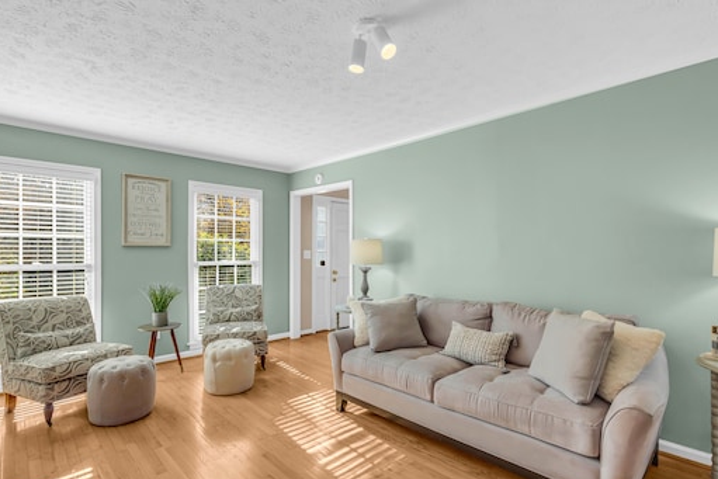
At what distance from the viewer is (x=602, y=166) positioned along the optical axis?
9.13ft

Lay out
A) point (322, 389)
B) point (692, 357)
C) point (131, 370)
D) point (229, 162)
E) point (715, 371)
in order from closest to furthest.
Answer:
point (715, 371)
point (692, 357)
point (131, 370)
point (322, 389)
point (229, 162)

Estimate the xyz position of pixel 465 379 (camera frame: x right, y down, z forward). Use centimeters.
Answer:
(69, 90, 239)

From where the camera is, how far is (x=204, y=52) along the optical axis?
247 cm

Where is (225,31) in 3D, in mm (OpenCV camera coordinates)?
(-740, -1158, 2228)

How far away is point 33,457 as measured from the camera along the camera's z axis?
8.19 ft

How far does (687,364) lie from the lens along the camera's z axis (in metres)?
2.35

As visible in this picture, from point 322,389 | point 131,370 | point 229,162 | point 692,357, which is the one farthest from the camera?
point 229,162

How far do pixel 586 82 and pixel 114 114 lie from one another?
393 centimetres

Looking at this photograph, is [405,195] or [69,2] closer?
[69,2]

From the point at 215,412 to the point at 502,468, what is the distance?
7.31 ft

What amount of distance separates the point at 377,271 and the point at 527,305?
1857 mm

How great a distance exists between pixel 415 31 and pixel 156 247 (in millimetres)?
3812

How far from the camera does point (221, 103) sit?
3.29 meters

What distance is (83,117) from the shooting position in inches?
144

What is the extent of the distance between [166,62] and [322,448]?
9.01ft

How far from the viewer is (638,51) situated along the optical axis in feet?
7.70

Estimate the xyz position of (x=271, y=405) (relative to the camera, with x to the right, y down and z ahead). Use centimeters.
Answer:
(-74, 142, 325)

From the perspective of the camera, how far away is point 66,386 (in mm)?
2993

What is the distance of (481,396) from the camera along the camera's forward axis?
87.3 inches

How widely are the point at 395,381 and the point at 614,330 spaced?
1.42m

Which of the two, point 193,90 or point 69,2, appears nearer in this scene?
point 69,2

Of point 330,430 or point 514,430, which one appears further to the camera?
point 330,430
